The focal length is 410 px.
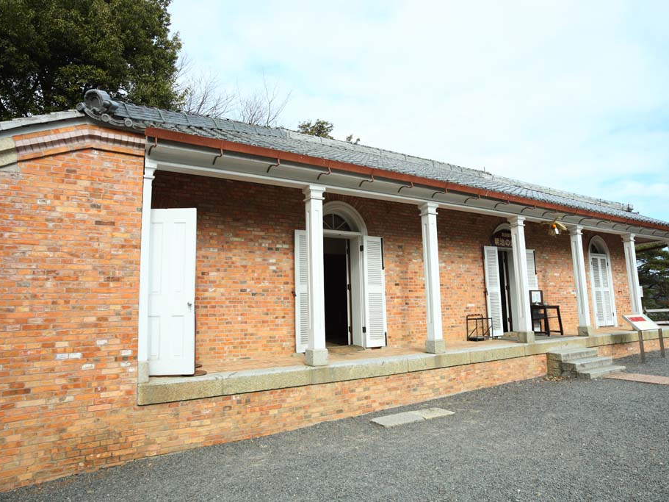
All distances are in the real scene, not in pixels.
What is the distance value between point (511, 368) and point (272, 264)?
465 centimetres

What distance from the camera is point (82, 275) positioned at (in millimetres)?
4211

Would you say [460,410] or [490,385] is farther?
[490,385]

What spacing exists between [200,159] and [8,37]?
8.20m

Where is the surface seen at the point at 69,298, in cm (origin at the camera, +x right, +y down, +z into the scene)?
(-266, 47, 412)

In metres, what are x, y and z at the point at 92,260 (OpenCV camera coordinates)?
(-2.52, 0.10, 4.28)

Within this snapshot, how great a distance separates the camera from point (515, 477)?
3.43 metres

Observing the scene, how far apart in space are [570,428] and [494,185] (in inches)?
248

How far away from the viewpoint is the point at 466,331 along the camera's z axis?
874cm

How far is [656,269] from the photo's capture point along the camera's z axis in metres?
20.7

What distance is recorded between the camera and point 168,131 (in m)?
4.62

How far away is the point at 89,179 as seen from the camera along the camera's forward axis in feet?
14.4

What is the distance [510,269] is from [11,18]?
12.8 m

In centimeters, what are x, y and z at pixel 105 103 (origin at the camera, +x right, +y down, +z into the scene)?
(-246, -159, 441)

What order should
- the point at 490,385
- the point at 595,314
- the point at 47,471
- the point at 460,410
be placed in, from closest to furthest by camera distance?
1. the point at 47,471
2. the point at 460,410
3. the point at 490,385
4. the point at 595,314

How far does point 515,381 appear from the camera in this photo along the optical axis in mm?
7426

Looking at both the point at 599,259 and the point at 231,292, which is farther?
the point at 599,259

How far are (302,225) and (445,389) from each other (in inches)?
139

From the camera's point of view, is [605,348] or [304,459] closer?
[304,459]

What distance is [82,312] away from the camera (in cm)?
416

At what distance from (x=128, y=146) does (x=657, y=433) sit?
6.59 m

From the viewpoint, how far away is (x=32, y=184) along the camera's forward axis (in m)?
4.15

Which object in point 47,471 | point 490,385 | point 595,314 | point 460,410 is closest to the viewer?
point 47,471
